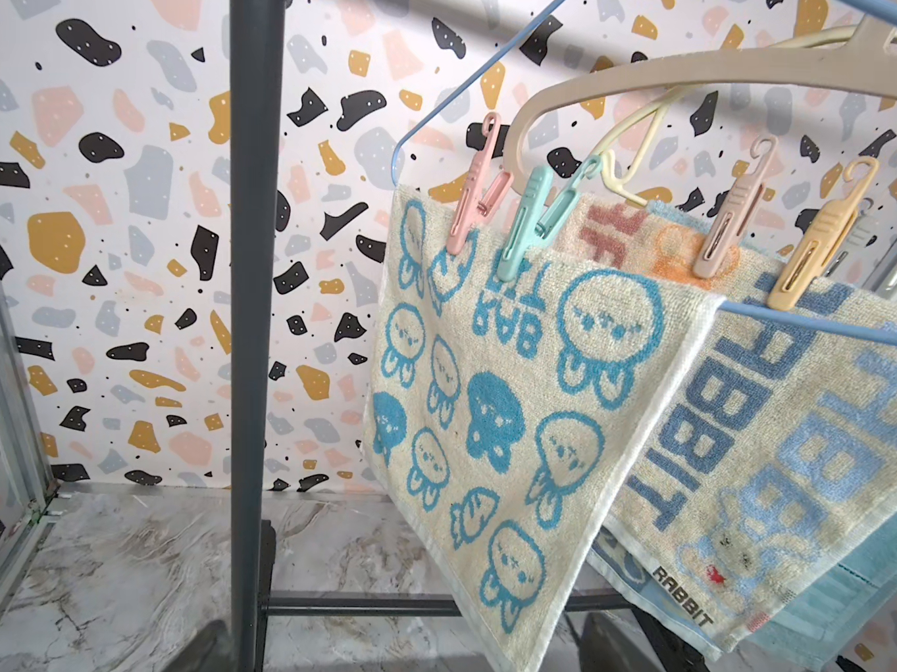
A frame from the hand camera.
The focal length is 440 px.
**Do we move right or left to line up with the pink clothespin at pixel (469, 201)?**
right

**Determine if the end effector, advanced 31 cm along its pointing direction, would still be short of the striped RABBIT towel at pixel (803, 442).**
no

**What is the projected distance from the fingertips to the pink clothespin at pixel (469, 201) along the approach direction? Report lengths in cm.**
24.8

**Looking through the wrist camera, do I go up or down to face the pink clothespin at pixel (469, 201) head-on?**
up

